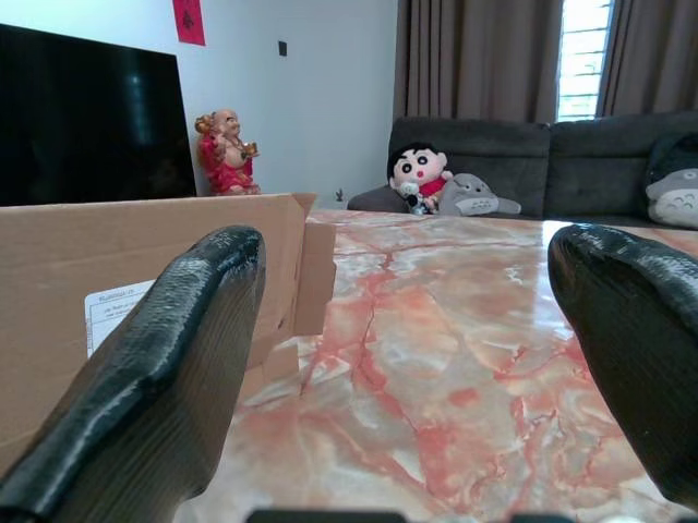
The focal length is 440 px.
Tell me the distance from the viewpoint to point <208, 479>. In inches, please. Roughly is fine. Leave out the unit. 3
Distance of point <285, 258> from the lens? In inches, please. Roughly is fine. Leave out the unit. 12
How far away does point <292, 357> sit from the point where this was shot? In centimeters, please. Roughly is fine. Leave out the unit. 37
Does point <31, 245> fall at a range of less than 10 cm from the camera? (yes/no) No.
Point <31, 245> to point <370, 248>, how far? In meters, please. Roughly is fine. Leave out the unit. 0.55
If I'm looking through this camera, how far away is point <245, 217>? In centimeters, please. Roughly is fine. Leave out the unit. 27
